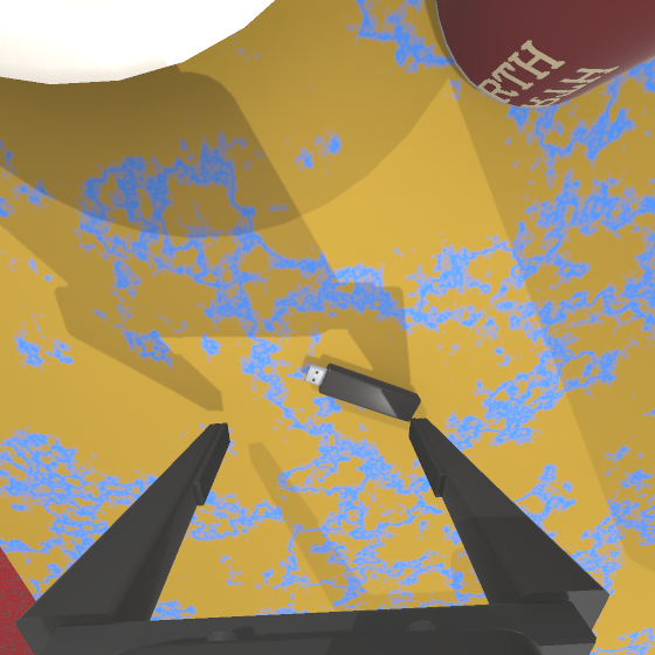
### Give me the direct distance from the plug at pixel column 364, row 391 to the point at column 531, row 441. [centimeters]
9

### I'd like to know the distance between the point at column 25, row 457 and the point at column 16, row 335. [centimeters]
6

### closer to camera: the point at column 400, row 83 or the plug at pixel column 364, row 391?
point at column 400, row 83

